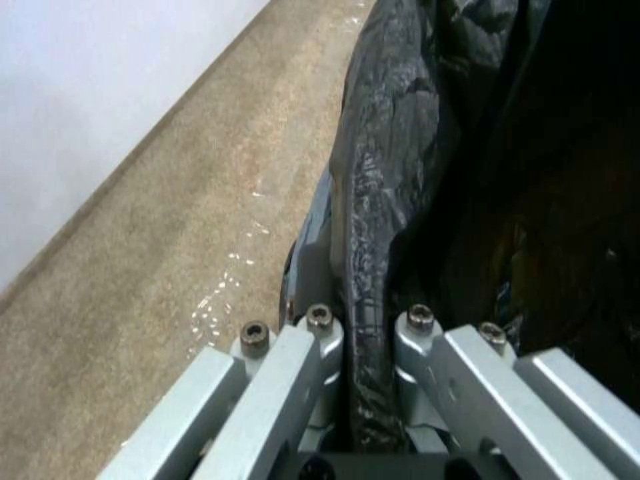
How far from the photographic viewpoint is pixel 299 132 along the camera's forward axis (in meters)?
0.574

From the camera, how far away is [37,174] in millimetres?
374

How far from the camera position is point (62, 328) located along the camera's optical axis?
0.369 meters

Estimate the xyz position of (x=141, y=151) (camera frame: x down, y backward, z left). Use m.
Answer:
(-0.109, -0.520, 0.288)

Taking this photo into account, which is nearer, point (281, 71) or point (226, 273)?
point (226, 273)

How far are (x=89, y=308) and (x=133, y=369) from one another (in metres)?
0.090

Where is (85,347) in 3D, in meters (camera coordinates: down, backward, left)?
(0.090, -0.359, 0.261)

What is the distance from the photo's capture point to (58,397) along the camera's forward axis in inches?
13.03

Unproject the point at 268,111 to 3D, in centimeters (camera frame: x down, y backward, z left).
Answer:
(-17.9, -60.1, 9.4)

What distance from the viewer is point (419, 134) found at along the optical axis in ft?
0.389

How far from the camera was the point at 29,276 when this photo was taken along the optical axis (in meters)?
0.392

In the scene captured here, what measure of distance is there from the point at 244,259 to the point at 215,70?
0.378 m

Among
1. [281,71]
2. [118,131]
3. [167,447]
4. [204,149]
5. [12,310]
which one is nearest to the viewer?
[167,447]

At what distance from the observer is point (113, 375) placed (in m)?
0.346

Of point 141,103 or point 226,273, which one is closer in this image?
point 226,273

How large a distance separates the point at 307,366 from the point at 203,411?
25 mm

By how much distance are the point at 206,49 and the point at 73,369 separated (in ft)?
1.541

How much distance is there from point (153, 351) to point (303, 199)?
0.831 feet

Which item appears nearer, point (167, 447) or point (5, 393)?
point (167, 447)

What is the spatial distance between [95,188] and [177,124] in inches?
6.56

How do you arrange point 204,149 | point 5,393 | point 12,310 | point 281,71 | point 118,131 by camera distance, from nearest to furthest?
point 5,393 → point 12,310 → point 118,131 → point 204,149 → point 281,71

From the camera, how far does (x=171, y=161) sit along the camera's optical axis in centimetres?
51.9

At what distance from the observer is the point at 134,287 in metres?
0.401
